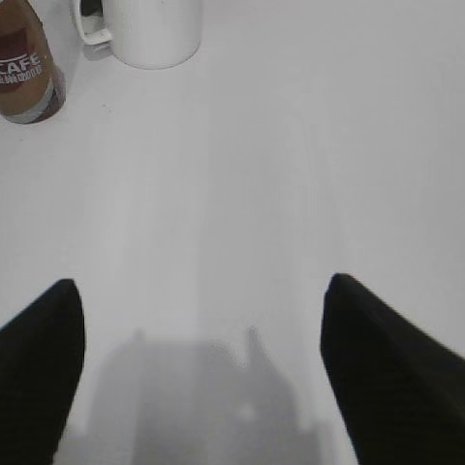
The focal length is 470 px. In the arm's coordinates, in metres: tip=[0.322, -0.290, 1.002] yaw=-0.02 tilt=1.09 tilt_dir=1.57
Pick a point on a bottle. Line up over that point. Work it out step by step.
Bottle: pixel (2, 29)
Spot straight below the gripper: (215, 453)
Offset right in the picture: about -0.133 m
Offset up in the picture: about 0.244 m
Picture right, in the arm's axes = (cos(yaw), sin(yaw)) = (cos(-0.02), sin(-0.02)) = (1.000, -0.020)
Picture up, in the arm's axes = (-sin(yaw), cos(yaw)) = (0.020, 1.000)
Move = offset right * picture right + offset up * picture up = -0.133 * (1.000, -0.020) + 0.244 * (0.020, 1.000) = (-0.128, 0.247) m
Target = tip + move = (0.322, -0.290) + (-0.128, 0.247) = (0.194, -0.043) m
Length of the move = sqrt((-0.128)^2 + 0.247^2) = 0.278 m
Already lined up (within 0.02 m)? 0.278 >= 0.02, so no
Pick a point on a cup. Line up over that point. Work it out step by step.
Cup: pixel (151, 34)
Spot straight below the gripper: (215, 453)
Offset right in the picture: about -0.043 m
Offset up in the picture: about 0.308 m
Picture right, in the arm's axes = (cos(yaw), sin(yaw)) = (cos(-0.02), sin(-0.02)) = (1.000, -0.020)
Picture up, in the arm's axes = (-sin(yaw), cos(yaw)) = (0.020, 1.000)
Move = offset right * picture right + offset up * picture up = -0.043 * (1.000, -0.020) + 0.308 * (0.020, 1.000) = (-0.037, 0.309) m
Target = tip + move = (0.322, -0.290) + (-0.037, 0.309) = (0.285, 0.019) m
Length of the move = sqrt((-0.037)^2 + 0.309^2) = 0.311 m
Already lined up (within 0.02 m)? 0.311 >= 0.02, so no
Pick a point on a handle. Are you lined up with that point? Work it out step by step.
Handle: pixel (102, 36)
Spot straight below the gripper: (215, 453)
Offset right in the picture: about -0.086 m
Offset up in the picture: about 0.319 m
Picture right, in the arm's axes = (cos(yaw), sin(yaw)) = (cos(-0.02), sin(-0.02)) = (1.000, -0.020)
Picture up, in the arm's axes = (-sin(yaw), cos(yaw)) = (0.020, 1.000)
Move = offset right * picture right + offset up * picture up = -0.086 * (1.000, -0.020) + 0.319 * (0.020, 1.000) = (-0.080, 0.321) m
Target = tip + move = (0.322, -0.290) + (-0.080, 0.321) = (0.242, 0.031) m
Length of the move = sqrt((-0.080)^2 + 0.321^2) = 0.331 m
Lined up (within 0.02 m)? 0.331 >= 0.02, so no
